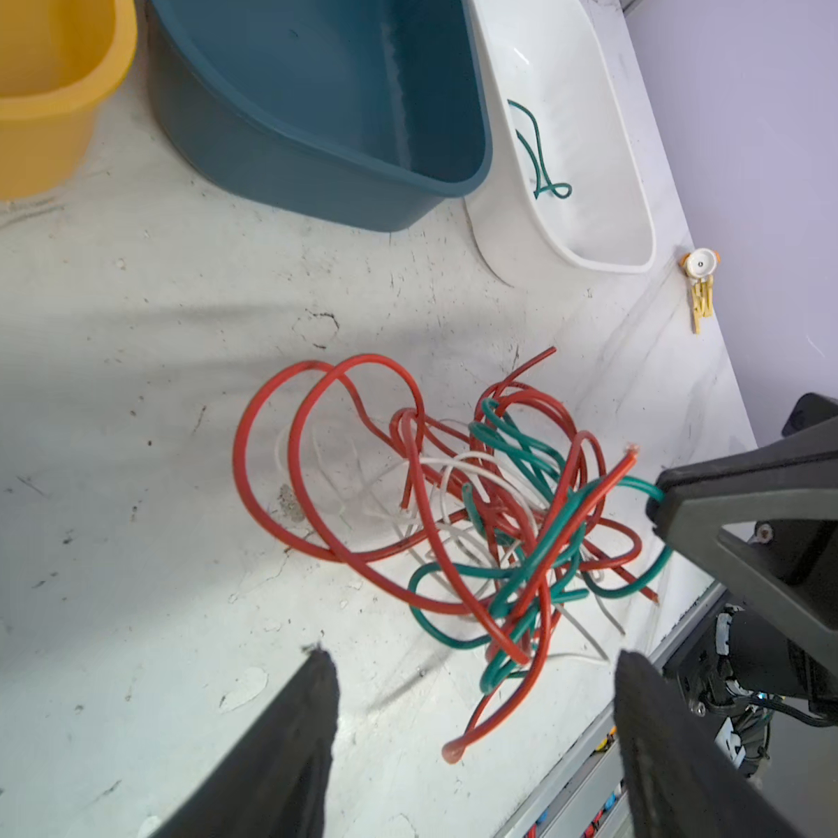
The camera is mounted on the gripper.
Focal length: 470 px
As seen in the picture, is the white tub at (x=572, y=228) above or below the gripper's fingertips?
Above.

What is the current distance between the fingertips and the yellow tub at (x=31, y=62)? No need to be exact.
About 0.27 m.

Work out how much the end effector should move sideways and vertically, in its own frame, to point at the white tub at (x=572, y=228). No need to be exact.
0.09 m right; 0.04 m up.

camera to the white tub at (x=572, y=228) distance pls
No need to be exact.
About 0.42 m.

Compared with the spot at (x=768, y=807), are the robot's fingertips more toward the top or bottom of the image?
Top.

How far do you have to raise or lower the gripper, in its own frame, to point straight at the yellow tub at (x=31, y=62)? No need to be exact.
0.12 m up.

